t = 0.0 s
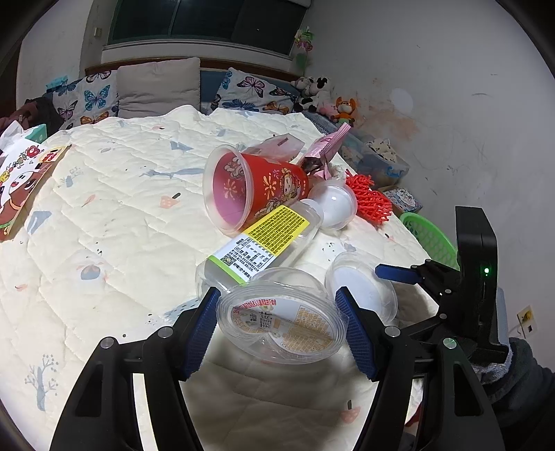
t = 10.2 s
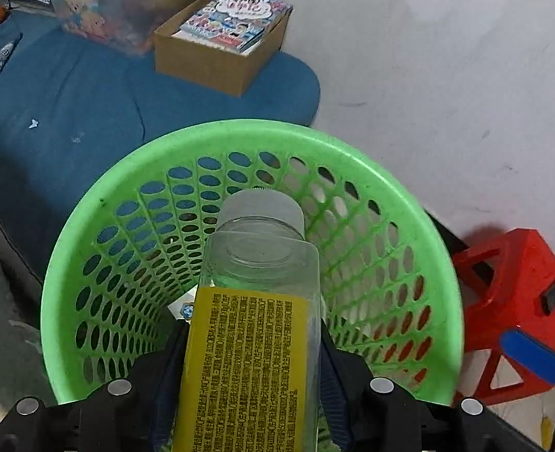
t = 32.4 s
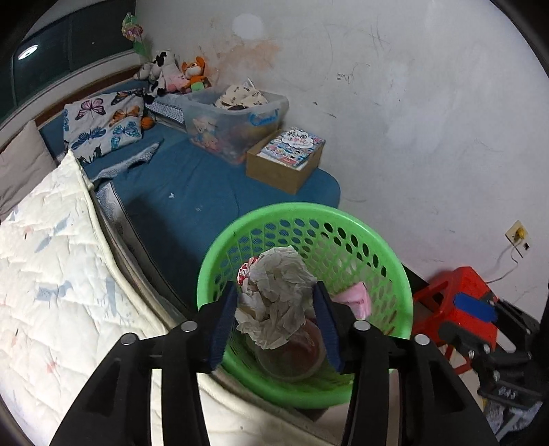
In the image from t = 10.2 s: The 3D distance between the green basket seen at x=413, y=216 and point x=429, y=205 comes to 726 mm.
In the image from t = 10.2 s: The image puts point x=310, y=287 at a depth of 105 mm.
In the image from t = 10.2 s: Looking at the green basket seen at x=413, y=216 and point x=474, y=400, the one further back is the green basket seen at x=413, y=216.
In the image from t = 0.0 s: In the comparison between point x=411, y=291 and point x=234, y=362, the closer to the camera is point x=234, y=362.
